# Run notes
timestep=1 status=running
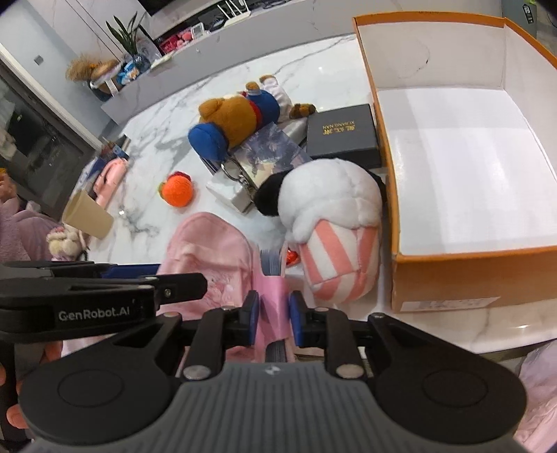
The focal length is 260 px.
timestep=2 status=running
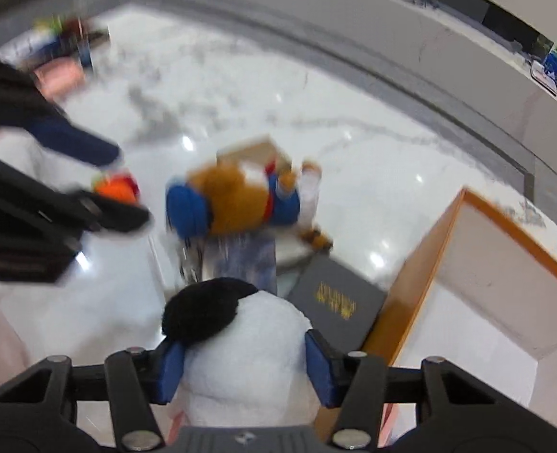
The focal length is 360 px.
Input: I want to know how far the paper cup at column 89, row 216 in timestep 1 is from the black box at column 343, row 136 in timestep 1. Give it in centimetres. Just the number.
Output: 41.7
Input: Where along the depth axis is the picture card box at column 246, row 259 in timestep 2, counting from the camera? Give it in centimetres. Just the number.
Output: 26.7
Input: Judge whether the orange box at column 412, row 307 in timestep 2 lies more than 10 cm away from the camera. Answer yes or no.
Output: yes
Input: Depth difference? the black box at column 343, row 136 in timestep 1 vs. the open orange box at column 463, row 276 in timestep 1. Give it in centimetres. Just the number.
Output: 14.5
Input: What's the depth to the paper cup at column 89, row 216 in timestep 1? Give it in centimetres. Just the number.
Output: 37.0
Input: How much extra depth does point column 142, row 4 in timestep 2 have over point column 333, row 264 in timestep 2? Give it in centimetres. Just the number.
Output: 128.5
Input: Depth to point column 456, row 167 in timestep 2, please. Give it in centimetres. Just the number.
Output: 46.8
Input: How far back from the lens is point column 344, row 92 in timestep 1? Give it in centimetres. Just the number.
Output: 32.1
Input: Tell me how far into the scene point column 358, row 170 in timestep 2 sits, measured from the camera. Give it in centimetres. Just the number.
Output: 42.3
